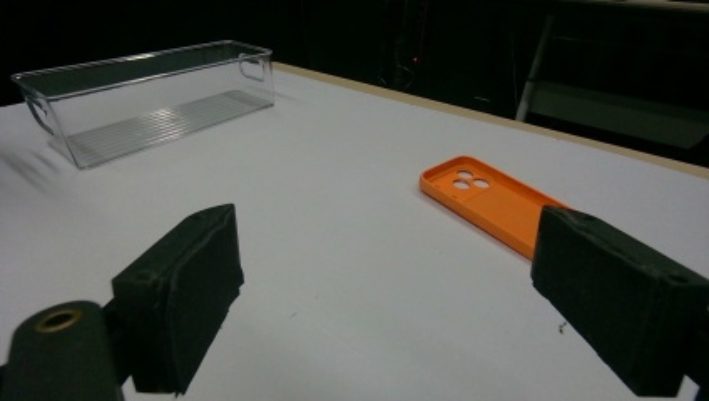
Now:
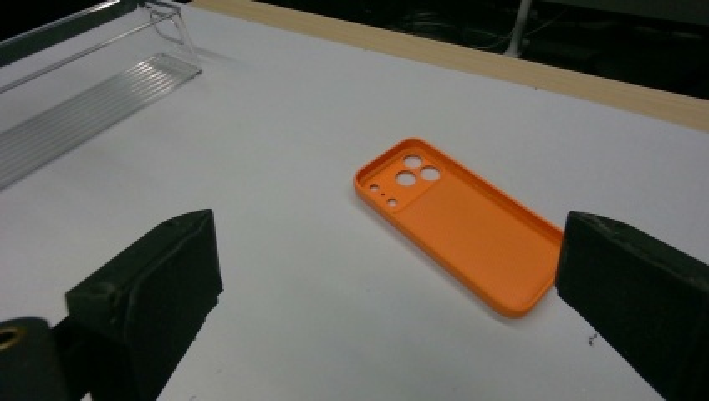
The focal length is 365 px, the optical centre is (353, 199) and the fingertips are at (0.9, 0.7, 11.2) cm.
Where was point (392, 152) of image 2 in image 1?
[450, 164]
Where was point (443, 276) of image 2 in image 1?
[504, 249]
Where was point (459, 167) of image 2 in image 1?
[507, 178]
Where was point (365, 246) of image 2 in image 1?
[433, 224]
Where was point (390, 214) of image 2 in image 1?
[456, 202]
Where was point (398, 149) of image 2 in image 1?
[454, 163]
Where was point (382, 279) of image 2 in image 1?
[451, 247]
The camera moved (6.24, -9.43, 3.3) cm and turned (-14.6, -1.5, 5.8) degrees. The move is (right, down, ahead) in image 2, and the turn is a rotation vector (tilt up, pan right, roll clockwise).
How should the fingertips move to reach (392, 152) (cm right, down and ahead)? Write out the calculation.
Same point in image 1: (450, 164)
Lens distortion: small
Corrected for the turn = (450, 164) rotated by (14.6, 1.5, -5.8) degrees = (458, 54)
Shift in y = 54 - 152 = -98 px
Pixels from centre = 54 - 199 = -145 px
Depth = (focal length × move down - pixels from centre × move ahead) / shift = (365 × (-9.43) - (-145) × 3.3) / (-98) = (-3441.95 - (-478.5)) / (-98) = -2963.45 / (-98) = 30.2 cm
Right of the camera = (x - centre x) × depth / focal length = (392 - 353) × 30.2 / 365 = 3.2 cm
Down from the camera = (y - centre y) × depth / focal length = (152 - 199) × 30.2 / 365 = -3.9 cm
Offset = (right, down, depth) - fingertips = (3.2, -3.9, 30.2) - (0.9, 0.7, 11.2) = (2.3, -4.6, 19.0) cm
Between the fingers? no
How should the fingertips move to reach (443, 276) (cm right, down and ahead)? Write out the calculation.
Same point in image 1: (504, 249)
Lens distortion: small
Corrected for the turn = (504, 249) rotated by (14.6, 1.5, -5.8) degrees = (515, 139)
Shift in y = 139 - 276 = -137 px
Pixels from centre = 139 - 199 = -60 px
Depth = (focal length × move down - pixels from centre × move ahead) / shift = (365 × (-9.43) - (-60) × 3.3) / (-137) = (-3441.95 - (-198)) / (-137) = -3243.95 / (-137) = 23.7 cm
Right of the camera = (x - centre x) × depth / focal length = (443 - 353) × 23.7 / 365 = 5.8 cm
Down from the camera = (y - centre y) × depth / focal length = (276 - 199) × 23.7 / 365 = 5.0 cm
Offset = (right, down, depth) - fingertips = (5.8, 5.0, 23.7) - (0.9, 0.7, 11.2) = (4.9, 4.3, 12.5) cm
Between the fingers? no
